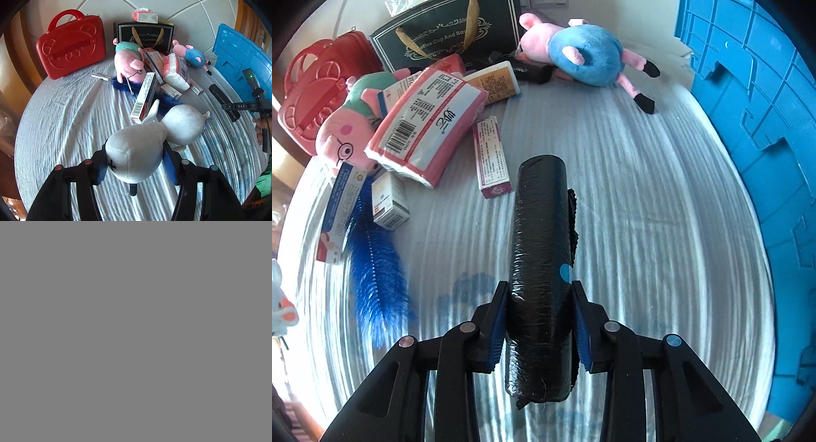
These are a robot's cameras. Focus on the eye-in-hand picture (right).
the black roll located at [540, 258] camera range:
111 mm.
the black roll located at [540, 258]_width:
33 mm.
